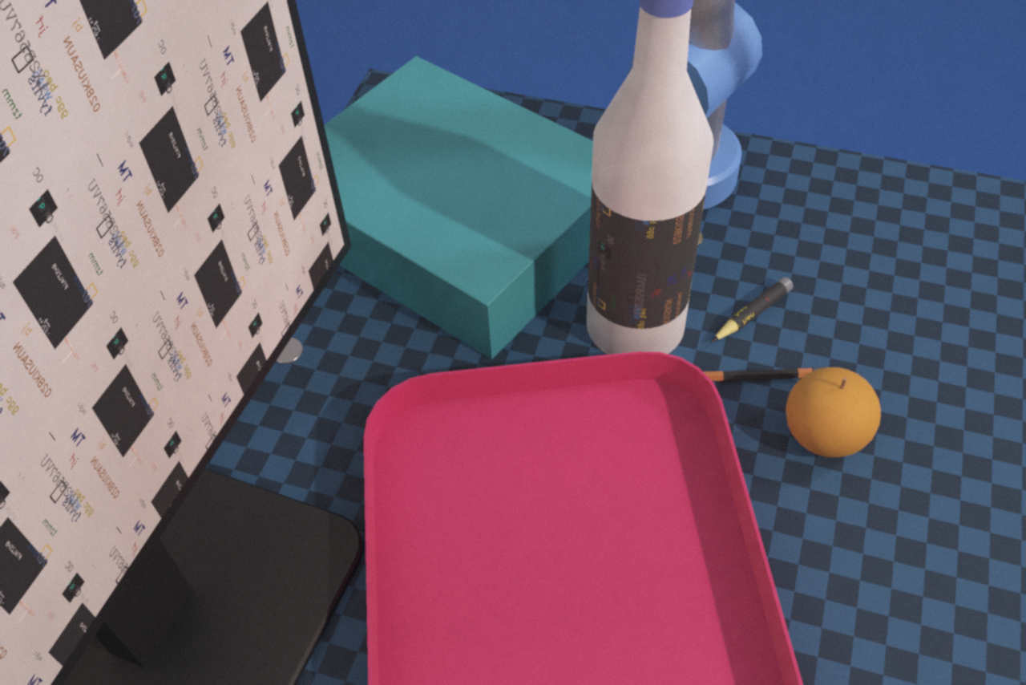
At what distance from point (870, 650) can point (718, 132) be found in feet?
1.383

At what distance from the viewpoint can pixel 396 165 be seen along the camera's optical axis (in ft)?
2.697

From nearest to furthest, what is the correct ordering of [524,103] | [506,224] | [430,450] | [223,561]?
[223,561] → [430,450] → [506,224] → [524,103]

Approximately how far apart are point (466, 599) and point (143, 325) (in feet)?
0.896

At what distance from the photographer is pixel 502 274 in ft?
2.444

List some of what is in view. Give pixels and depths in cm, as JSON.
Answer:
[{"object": "pencil", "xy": [759, 374], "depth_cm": 75.2}]

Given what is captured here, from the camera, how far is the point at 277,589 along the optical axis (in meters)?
0.656

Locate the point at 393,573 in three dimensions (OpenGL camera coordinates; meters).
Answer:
(-0.078, -0.151, -0.668)

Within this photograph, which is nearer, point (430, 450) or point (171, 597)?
point (171, 597)

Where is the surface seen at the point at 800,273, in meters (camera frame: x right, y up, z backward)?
(0.231, 0.056, -0.821)

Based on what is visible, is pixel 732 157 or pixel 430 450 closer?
pixel 430 450

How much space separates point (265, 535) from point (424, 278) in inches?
8.58

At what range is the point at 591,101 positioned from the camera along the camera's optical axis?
2338 mm

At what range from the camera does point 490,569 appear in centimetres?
66.7

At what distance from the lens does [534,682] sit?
62.0 centimetres

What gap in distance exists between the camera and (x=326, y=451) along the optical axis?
2.401ft

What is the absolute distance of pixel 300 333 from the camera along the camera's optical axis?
2.626 ft

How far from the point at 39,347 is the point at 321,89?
2055 mm
